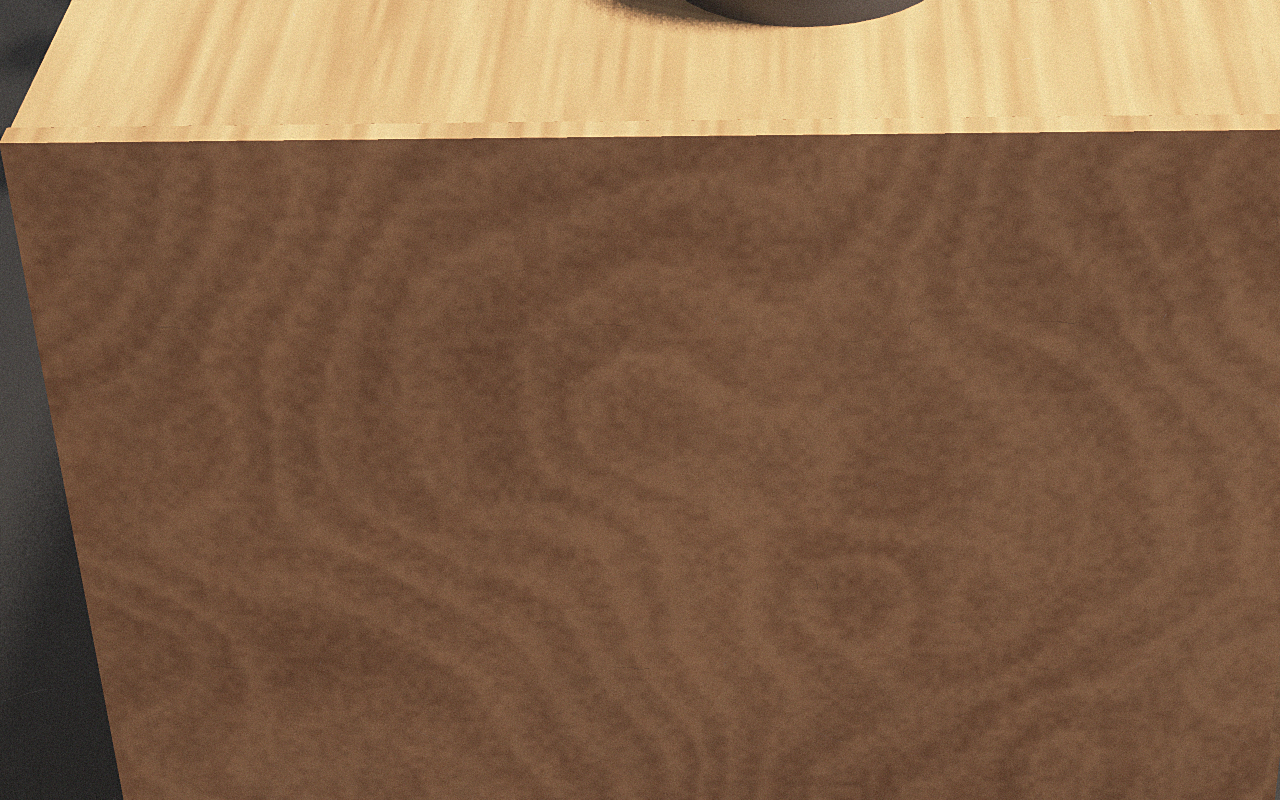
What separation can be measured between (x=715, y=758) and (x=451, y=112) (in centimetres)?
17.4

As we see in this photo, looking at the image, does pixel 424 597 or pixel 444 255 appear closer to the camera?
pixel 444 255

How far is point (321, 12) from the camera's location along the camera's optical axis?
0.62 meters

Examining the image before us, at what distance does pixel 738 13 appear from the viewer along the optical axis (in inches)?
24.11

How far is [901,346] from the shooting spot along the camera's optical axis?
0.60m

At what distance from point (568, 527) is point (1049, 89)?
0.14m

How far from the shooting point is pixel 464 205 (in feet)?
1.91

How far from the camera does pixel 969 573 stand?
0.63 meters

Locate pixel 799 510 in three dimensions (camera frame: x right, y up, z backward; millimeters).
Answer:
(35, -24, -622)

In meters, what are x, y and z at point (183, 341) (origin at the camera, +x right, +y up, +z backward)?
(-0.098, 0.013, -0.605)

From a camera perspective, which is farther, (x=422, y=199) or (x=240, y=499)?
(x=240, y=499)

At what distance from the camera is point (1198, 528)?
619 millimetres

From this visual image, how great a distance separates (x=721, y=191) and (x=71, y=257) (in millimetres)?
138

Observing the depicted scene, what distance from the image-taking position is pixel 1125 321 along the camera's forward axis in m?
0.59

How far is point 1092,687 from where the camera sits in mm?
646

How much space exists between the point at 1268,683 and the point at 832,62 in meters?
0.18

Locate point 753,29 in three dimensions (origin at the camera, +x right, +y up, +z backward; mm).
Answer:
(24, 80, -609)

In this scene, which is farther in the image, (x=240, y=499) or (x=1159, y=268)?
(x=240, y=499)

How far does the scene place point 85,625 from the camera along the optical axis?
41.73 inches

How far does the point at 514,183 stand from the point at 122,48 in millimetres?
99

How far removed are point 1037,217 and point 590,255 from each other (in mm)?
92
